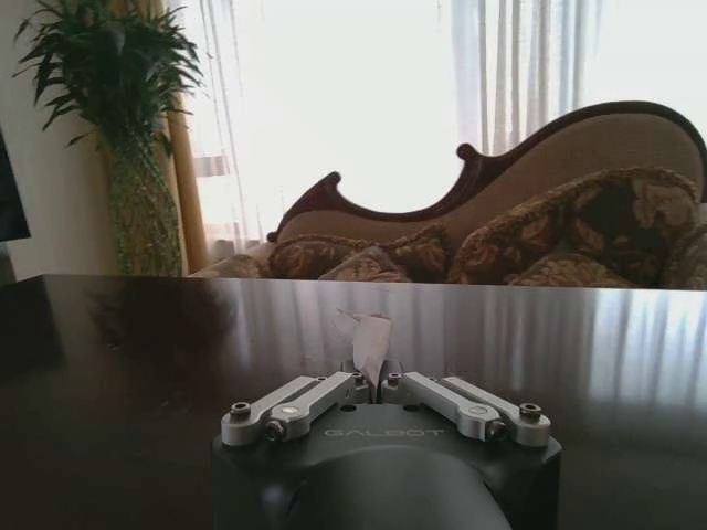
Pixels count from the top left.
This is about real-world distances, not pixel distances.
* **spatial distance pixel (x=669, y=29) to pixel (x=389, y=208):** 146 centimeters.
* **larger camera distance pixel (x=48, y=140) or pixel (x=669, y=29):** Pixel (x=48, y=140).
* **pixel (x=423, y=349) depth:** 39 centimeters.
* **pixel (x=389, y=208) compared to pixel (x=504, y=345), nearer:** Pixel (x=504, y=345).
